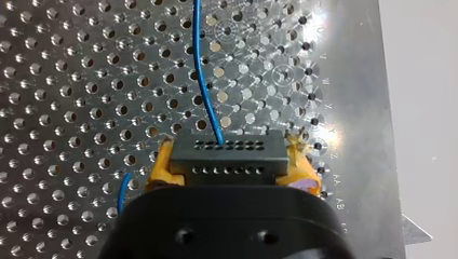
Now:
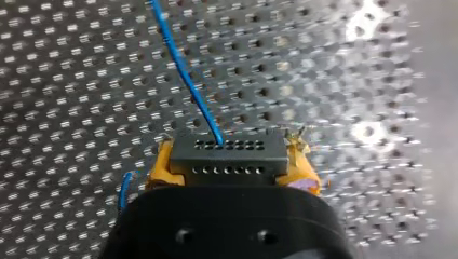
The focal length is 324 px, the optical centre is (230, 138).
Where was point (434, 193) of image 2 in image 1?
[347, 196]
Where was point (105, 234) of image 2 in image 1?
out of view
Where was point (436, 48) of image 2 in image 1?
[341, 54]
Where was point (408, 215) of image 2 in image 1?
hidden
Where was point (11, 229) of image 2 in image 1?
out of view
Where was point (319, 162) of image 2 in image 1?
hidden
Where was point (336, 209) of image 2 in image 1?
hidden
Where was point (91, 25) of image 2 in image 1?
out of view
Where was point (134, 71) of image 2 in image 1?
[31, 85]
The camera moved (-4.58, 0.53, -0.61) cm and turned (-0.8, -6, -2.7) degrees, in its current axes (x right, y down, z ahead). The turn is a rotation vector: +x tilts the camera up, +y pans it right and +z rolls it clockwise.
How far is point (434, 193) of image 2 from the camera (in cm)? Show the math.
In image 1: (347, 196)
Lens distortion: small
Without the rotation = (347, 196) rotated by (0.8, 6, 2.7) degrees = (384, 200)
Disparity in x = 384 - 434 = -50 px
Pixels from centre = 384 - 230 = 154 px
Depth = (focal length * move right - pixels from centre * move ahead) / disparity = (324 * (-4.58) - 154 * (-0.61)) / (-50) = (-1483.92 - (-93.94)) / (-50) = -1389.98 / (-50) = 27.8 cm
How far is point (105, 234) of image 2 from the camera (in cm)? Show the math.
In image 1: out of view, so can't triangulate
Depth ≈ 29.1 cm
